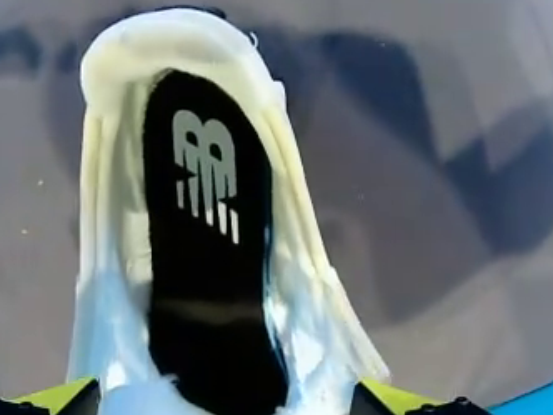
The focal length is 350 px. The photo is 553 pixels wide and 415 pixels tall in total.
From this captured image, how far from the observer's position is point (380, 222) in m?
0.209

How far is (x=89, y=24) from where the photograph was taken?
164 millimetres

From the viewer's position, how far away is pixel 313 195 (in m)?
0.200

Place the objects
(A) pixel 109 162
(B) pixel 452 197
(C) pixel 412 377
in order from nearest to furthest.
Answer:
(A) pixel 109 162
(B) pixel 452 197
(C) pixel 412 377

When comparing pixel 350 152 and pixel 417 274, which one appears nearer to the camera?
pixel 350 152

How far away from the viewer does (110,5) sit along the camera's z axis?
16.4 centimetres

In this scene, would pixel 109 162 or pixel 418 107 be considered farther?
pixel 418 107

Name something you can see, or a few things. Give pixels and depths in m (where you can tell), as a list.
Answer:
- shoe (112, 280)
- black insole (207, 260): 0.157 m

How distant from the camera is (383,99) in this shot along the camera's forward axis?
0.644 feet

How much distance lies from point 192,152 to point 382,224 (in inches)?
4.82

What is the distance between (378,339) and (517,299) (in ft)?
0.449

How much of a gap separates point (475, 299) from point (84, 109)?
0.295 m

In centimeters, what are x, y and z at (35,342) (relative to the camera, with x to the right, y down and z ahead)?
(-16.8, 9.2, 19.1)

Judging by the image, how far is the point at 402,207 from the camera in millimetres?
210

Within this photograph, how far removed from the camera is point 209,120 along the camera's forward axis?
0.474ft

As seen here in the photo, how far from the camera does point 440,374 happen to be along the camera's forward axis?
0.794 feet

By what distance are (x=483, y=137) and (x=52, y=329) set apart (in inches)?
12.68

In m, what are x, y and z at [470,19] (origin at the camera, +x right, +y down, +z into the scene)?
(0.139, -0.135, 0.195)
